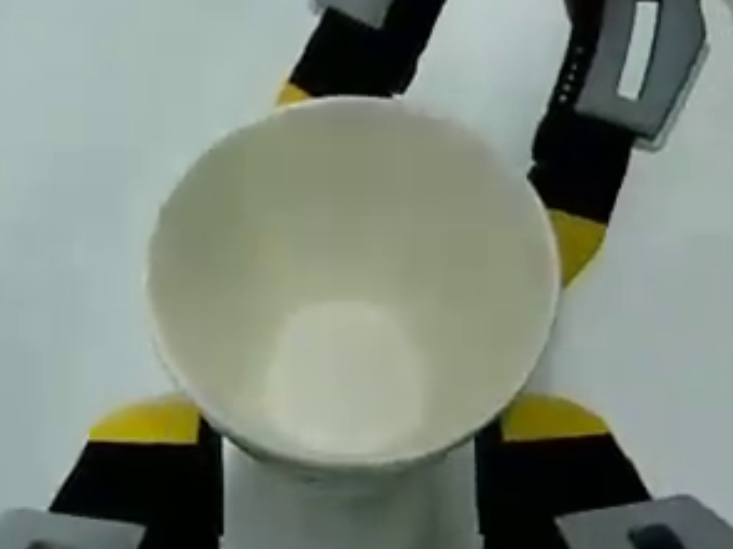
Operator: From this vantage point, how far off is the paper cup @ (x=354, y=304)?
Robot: Roughly 123 millimetres
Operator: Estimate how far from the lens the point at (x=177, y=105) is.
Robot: Roughly 287 millimetres
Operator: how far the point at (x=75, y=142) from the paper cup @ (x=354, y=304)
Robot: Roughly 239 millimetres
